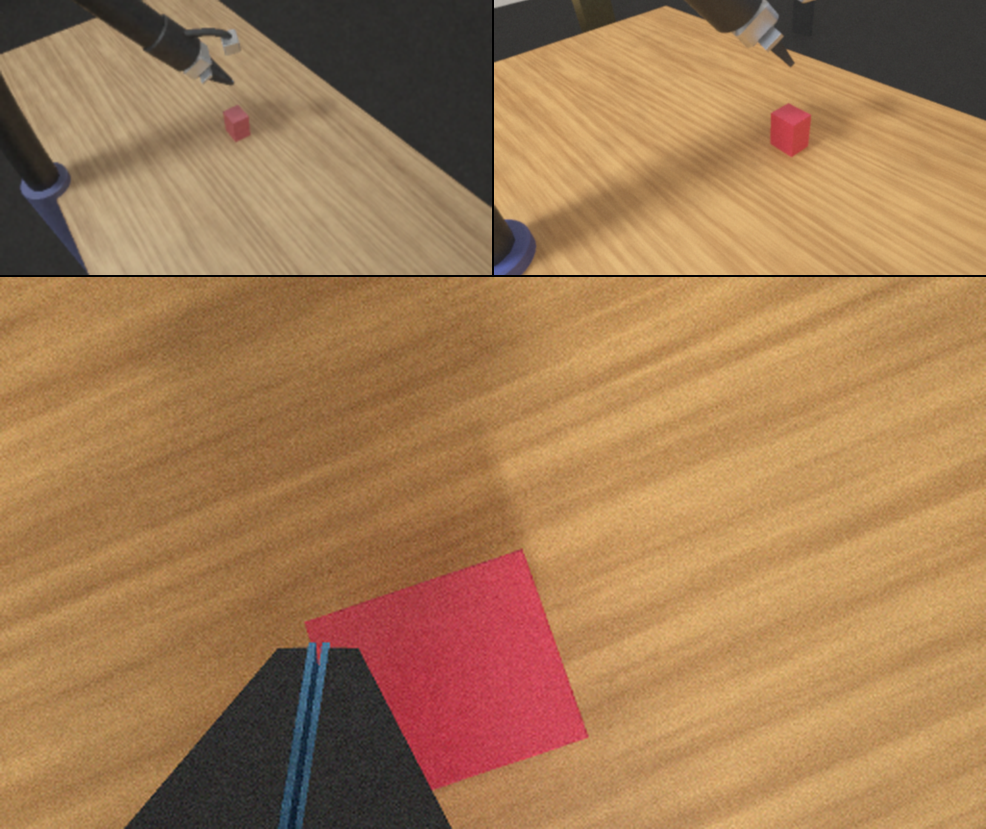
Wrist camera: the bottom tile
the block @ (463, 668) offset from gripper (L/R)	Right 1.8 centimeters
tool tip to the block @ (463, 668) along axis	5.2 centimeters
